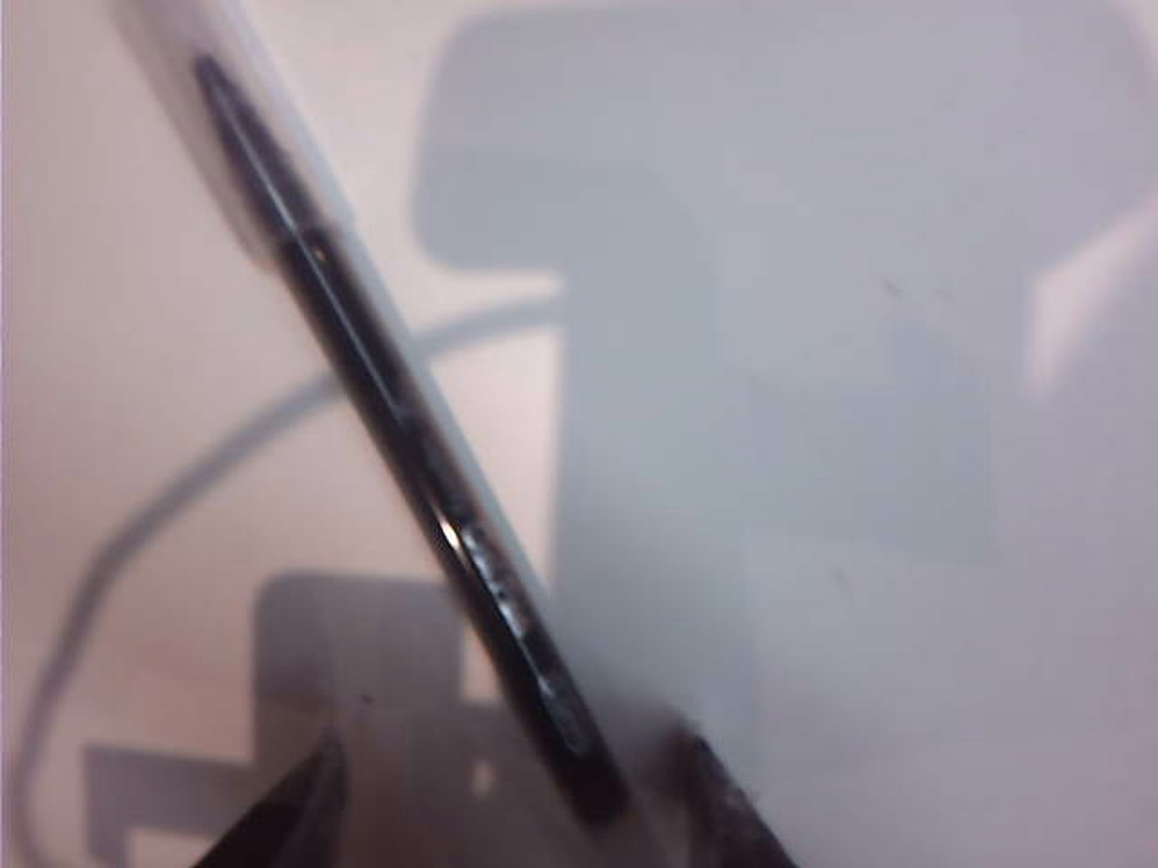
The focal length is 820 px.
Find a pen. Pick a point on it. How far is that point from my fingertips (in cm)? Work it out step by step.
Where the fingertips would meet: at (512, 751), depth ≈ 9.6 cm
Pen: at (375, 375), depth ≈ 10.2 cm
Ahead = object depth - fingertip depth = 10.2 - 9.6 = 0.6 cm
Right of the fingertips ≈ -1.8 cm
Down from the fingertips ≈ -4.4 cm
Distance = √(ahead² + right² + down²) = √(0.6² + (-1.8)² + (-4.4)²) = 4.8 cm
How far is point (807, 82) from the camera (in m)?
0.09
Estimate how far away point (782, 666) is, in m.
0.10
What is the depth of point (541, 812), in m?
0.11
